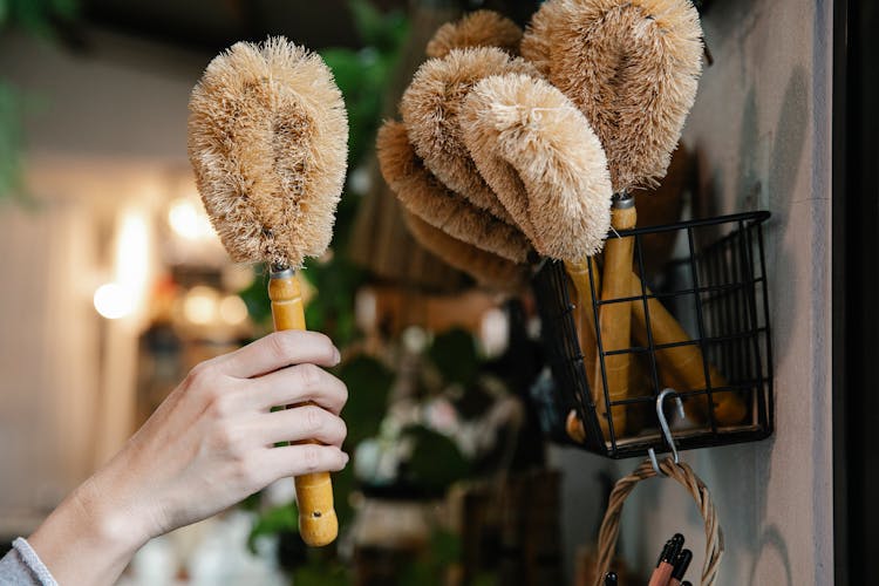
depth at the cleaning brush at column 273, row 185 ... 60.0 centimeters.
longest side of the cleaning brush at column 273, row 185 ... 24.6 centimeters.
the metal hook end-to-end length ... 4.3 centimeters.
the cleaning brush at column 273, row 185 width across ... 7.1 centimeters.
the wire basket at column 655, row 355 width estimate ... 12.9 centimeters.
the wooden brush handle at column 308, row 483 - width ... 2.0 centimeters.
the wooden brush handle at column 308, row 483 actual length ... 13.9 centimeters.
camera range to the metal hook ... 61.2 centimeters.
